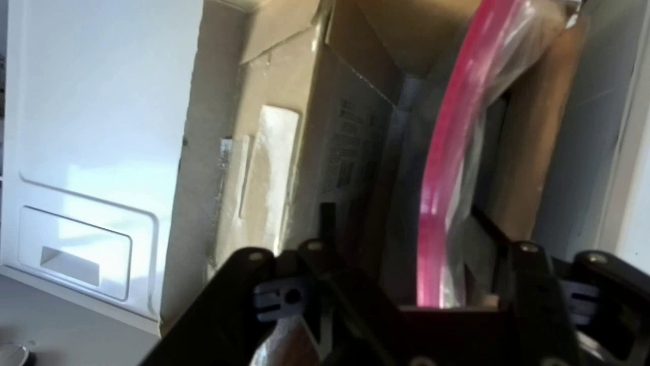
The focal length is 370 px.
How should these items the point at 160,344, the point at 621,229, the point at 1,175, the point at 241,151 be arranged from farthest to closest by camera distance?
the point at 1,175, the point at 621,229, the point at 241,151, the point at 160,344

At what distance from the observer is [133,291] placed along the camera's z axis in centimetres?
51.2

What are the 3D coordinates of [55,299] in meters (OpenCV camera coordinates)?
(-0.383, 0.162, 0.526)

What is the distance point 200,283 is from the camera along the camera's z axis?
28.1 cm

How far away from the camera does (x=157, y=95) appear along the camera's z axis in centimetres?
47.9

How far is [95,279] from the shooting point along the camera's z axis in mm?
532

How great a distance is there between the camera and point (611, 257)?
11.6cm

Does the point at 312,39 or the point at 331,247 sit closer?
the point at 331,247

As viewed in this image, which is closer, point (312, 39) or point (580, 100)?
point (312, 39)

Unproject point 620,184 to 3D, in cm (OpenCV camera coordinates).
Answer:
(25.6, 0.0, 32.5)

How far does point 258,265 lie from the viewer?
111 millimetres

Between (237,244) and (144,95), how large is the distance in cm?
33.7

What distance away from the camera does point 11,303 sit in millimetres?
515

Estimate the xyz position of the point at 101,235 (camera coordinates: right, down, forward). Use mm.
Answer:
(-317, 72, 524)

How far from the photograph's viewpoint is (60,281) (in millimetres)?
552

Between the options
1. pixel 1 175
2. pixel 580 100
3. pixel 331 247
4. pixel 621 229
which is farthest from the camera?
pixel 1 175

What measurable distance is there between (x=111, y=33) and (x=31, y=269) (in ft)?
1.238

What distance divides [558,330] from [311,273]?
62mm

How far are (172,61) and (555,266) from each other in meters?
0.474

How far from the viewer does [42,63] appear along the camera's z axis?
1.764ft

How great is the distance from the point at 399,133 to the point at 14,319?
0.551m

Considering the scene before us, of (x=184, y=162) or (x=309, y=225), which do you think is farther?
(x=184, y=162)

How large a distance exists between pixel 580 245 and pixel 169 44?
0.513 m
